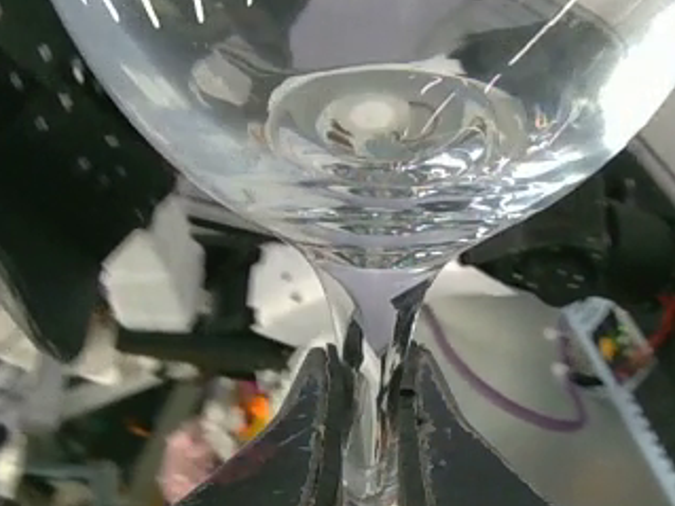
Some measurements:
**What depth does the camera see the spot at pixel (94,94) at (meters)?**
Approximately 0.256m

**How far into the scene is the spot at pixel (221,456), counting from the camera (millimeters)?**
Approximately 2555mm

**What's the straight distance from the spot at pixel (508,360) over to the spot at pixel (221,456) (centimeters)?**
Approximately 203.4cm

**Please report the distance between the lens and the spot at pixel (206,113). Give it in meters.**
Approximately 0.113m

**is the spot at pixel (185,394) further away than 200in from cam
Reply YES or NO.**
NO

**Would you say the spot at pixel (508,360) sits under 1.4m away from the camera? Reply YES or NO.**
YES

